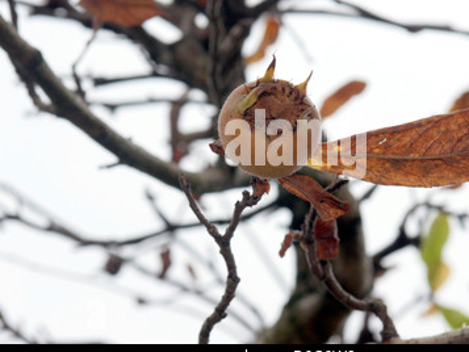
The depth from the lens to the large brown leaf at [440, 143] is 0.31 m.
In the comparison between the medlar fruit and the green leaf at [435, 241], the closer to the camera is the medlar fruit.
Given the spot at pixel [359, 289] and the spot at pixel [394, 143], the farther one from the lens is the spot at pixel [359, 289].
